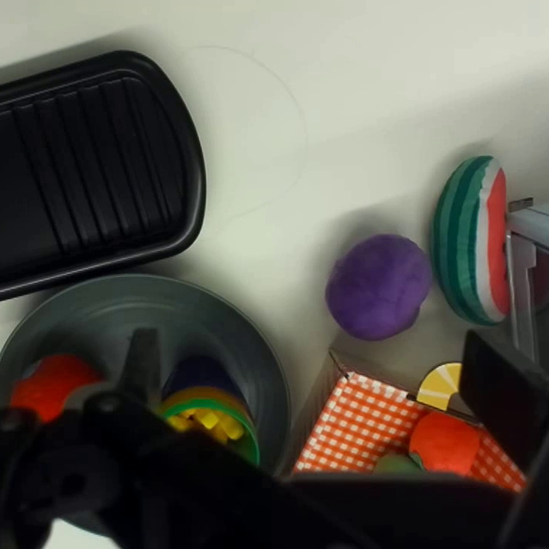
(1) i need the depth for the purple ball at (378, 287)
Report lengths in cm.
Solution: 40.6 centimeters
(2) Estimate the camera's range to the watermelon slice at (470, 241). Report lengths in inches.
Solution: 16.0 inches
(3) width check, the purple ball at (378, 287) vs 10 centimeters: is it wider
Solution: no
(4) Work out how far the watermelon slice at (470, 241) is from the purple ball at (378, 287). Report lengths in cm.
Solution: 7.5 centimeters
